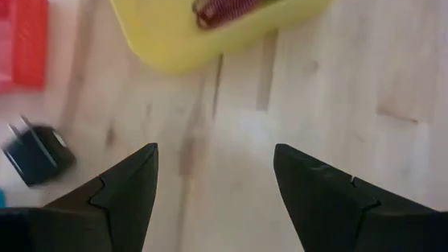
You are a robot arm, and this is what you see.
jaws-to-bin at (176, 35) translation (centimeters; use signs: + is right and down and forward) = [-3, -4, 15]
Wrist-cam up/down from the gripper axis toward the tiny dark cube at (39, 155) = down
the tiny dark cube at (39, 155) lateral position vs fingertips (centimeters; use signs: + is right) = -13
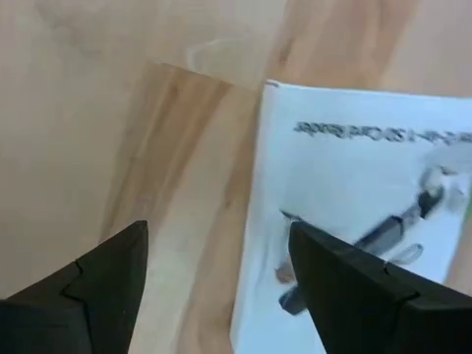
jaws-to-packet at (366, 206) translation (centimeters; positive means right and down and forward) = [6, 0, 1]
